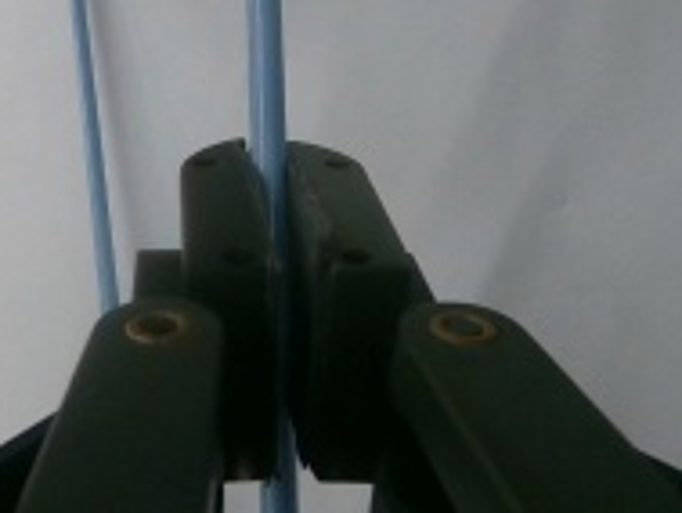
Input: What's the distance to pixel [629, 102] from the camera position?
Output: 13.5 centimetres
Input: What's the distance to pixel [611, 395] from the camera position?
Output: 12.2 centimetres
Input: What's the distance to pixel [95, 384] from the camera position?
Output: 6.8 centimetres
